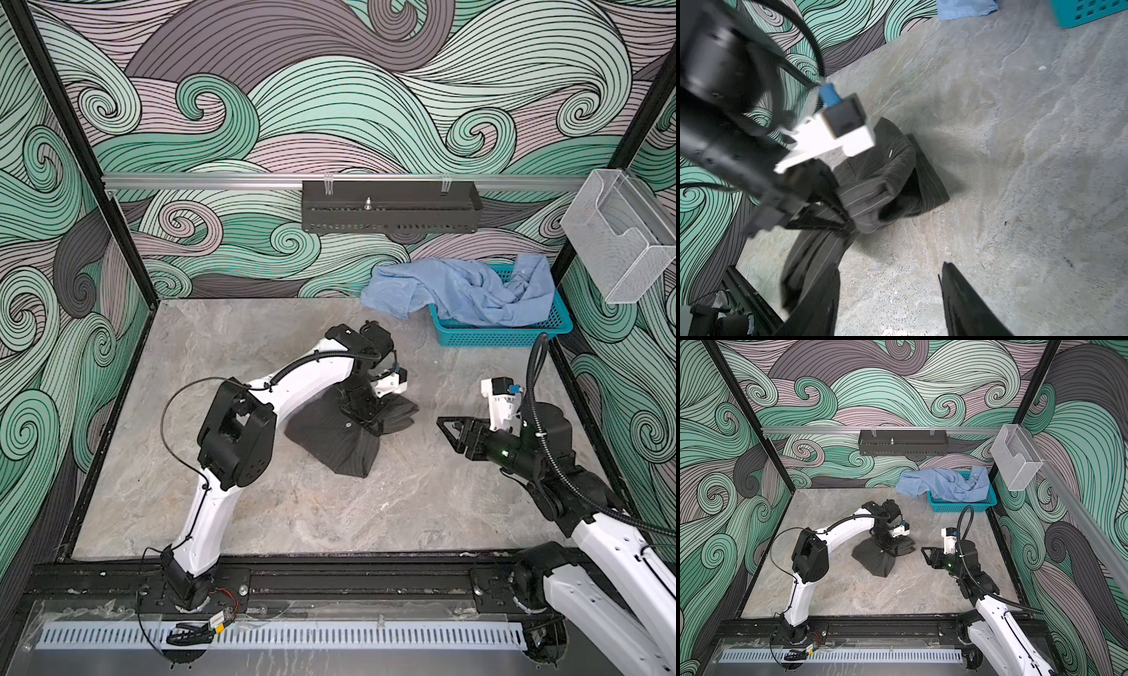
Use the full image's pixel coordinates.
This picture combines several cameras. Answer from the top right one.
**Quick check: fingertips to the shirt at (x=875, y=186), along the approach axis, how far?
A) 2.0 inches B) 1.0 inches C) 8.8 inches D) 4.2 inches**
D)

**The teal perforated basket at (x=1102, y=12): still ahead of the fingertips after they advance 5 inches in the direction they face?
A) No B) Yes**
B)

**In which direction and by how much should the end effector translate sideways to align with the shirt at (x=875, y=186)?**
left: 0.4 inches

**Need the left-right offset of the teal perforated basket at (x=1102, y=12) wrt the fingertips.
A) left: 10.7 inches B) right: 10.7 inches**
B)

